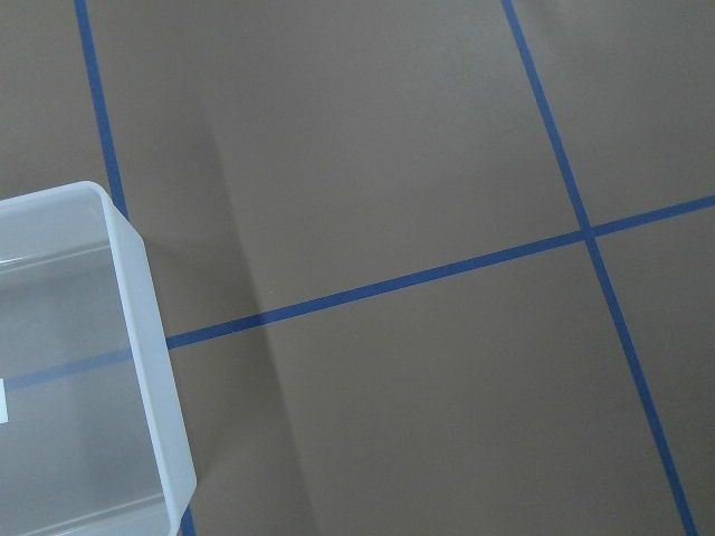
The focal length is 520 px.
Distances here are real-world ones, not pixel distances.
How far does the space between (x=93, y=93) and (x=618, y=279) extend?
506mm

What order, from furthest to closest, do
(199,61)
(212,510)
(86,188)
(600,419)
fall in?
(199,61) > (600,419) > (212,510) > (86,188)

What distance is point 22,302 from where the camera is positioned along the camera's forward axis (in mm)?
429

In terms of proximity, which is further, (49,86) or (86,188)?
(49,86)

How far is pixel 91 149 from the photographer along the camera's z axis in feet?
1.50

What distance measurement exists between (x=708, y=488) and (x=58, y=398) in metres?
0.55

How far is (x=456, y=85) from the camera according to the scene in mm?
498

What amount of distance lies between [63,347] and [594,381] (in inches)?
17.82

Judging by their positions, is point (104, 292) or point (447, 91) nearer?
point (104, 292)

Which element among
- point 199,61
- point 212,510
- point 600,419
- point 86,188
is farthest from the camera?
point 199,61

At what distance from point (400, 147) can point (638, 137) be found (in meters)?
0.23

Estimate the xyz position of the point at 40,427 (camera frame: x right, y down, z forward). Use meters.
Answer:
(-0.253, 0.125, 0.414)

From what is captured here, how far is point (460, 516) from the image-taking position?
0.43m

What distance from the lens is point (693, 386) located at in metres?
0.46

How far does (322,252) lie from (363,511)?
0.715 feet

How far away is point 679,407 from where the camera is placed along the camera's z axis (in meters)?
0.46

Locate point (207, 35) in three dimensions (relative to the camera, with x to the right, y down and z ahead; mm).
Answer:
(-141, -221, 486)

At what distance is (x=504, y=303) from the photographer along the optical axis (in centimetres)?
46.3

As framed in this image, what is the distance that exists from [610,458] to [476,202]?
251mm

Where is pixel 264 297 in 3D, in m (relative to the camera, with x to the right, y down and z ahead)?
(-0.081, 0.023, 0.447)

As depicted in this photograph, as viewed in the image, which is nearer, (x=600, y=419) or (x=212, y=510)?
(x=212, y=510)

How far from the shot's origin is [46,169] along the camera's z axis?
1.480 ft

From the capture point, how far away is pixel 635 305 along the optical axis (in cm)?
47.3
